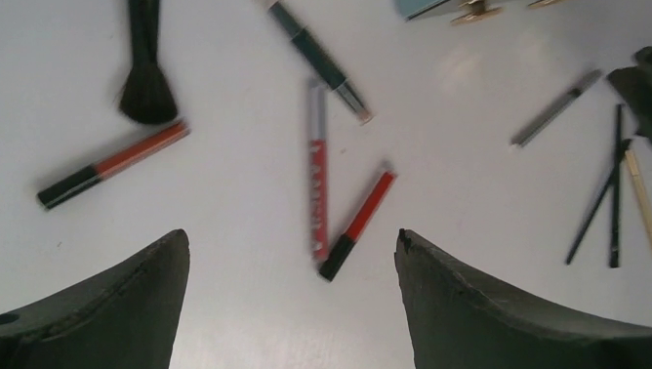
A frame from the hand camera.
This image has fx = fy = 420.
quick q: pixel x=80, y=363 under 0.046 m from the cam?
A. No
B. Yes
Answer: A.
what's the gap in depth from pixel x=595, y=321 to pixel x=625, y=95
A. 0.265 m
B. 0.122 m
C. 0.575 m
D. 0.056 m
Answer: A.
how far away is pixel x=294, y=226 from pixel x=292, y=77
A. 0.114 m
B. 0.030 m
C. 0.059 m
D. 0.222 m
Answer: A.
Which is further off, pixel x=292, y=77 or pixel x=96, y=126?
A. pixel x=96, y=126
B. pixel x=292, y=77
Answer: B.
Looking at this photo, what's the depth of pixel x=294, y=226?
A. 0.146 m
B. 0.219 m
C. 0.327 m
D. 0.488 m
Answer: C.
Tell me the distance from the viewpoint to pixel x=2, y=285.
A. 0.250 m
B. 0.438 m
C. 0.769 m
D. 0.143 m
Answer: A.
